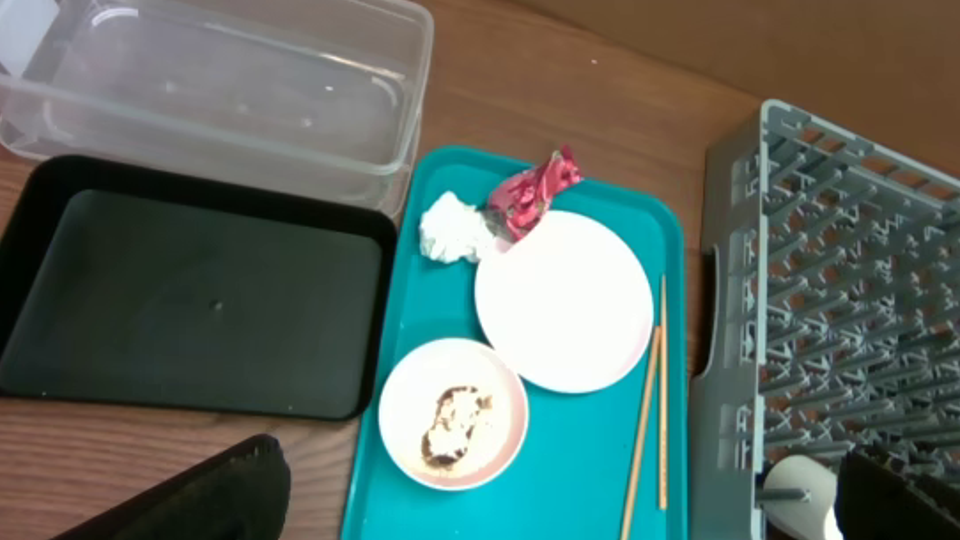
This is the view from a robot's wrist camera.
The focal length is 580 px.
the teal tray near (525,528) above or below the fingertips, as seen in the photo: Below.
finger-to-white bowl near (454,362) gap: 0.41 m.
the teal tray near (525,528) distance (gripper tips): 0.44 m.
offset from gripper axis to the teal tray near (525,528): Left by 0.03 m, down by 0.35 m.
